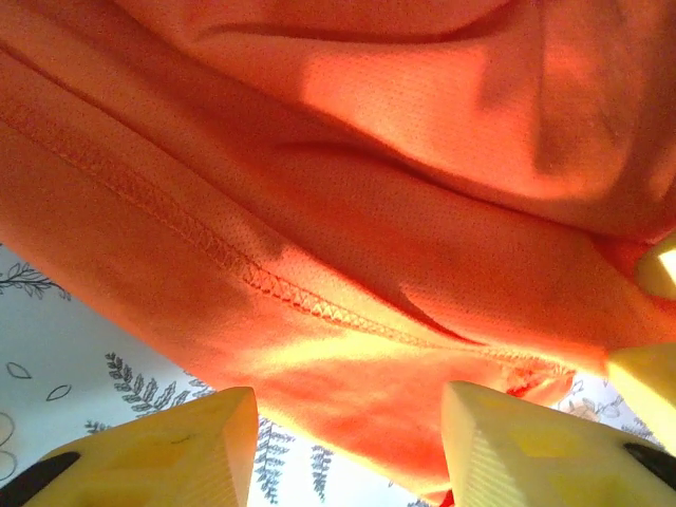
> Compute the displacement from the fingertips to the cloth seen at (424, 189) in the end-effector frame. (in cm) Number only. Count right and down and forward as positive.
[+2.3, -3.5, +5.1]
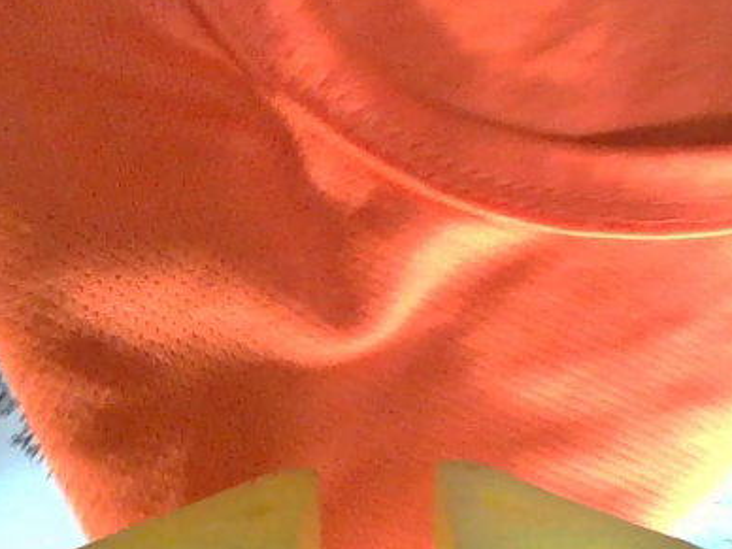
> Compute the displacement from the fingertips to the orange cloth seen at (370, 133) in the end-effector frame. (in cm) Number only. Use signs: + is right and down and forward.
[-0.1, -3.6, +4.1]
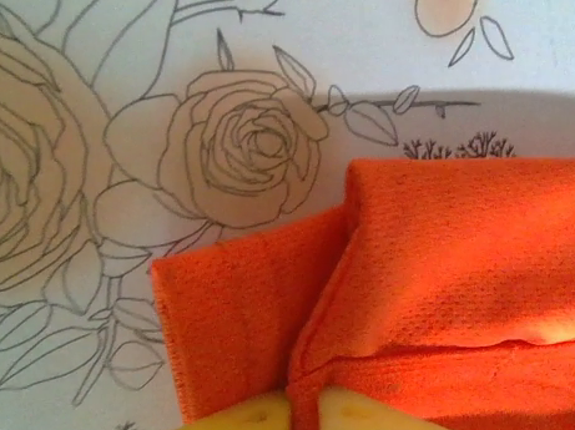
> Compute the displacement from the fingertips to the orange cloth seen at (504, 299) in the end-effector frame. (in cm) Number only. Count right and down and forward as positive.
[+3.7, -2.1, +0.7]
